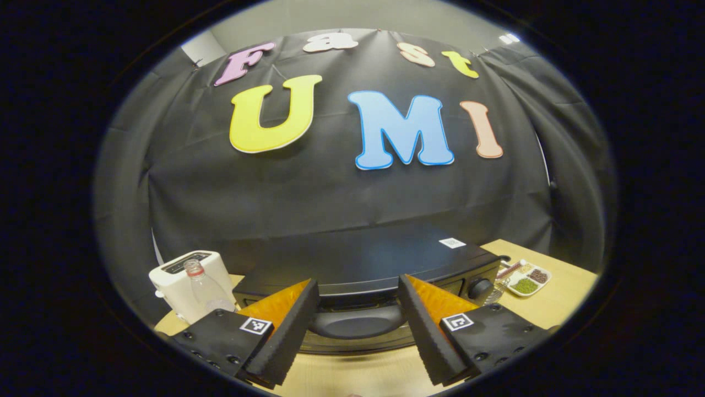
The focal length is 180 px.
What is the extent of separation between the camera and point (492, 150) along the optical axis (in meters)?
0.56

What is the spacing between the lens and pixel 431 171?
531 millimetres

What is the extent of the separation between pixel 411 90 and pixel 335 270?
0.71 meters

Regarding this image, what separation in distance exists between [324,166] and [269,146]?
0.611 ft

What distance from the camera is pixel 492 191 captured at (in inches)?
22.26

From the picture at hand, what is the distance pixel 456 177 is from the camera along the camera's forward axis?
542 mm

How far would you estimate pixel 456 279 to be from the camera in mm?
160

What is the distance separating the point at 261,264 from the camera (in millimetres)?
234

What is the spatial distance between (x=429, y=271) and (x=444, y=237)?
0.399 feet

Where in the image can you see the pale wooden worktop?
(556, 287)

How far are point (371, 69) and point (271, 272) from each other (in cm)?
79.2

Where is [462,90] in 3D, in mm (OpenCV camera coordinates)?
(523, -607, 553)

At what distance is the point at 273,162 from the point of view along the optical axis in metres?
0.48

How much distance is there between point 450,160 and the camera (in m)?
0.54

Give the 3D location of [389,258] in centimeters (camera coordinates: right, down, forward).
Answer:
(5.1, 9.0, 23.3)

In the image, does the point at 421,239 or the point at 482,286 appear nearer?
the point at 482,286

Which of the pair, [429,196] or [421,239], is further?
[429,196]

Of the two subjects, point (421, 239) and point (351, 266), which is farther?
point (421, 239)
